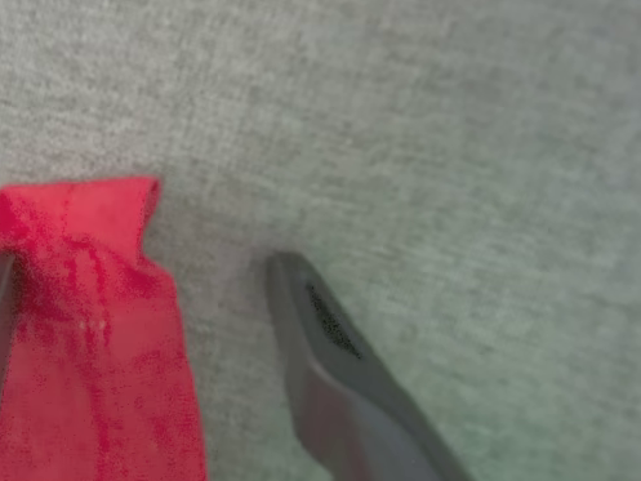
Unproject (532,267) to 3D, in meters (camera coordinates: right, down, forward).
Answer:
(0.029, 0.004, 0.101)

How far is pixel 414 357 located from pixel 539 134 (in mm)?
36

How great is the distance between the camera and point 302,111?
3.64 inches

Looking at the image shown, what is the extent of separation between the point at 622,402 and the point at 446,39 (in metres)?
0.059

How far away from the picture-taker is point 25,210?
0.086 m

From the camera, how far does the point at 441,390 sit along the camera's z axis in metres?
0.101

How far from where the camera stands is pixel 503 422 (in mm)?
104

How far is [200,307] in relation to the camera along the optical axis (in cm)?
9.3

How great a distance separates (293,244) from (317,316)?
0.012 metres

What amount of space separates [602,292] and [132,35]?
0.252 ft

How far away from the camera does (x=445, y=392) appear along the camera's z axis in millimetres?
101

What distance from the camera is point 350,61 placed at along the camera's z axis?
93 mm

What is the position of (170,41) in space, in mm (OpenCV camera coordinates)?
(-21, -29, 88)

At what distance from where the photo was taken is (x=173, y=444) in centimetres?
9.4

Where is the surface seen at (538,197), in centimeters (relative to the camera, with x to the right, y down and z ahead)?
(2.9, -0.6, 10.0)

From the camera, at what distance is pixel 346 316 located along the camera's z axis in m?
0.088
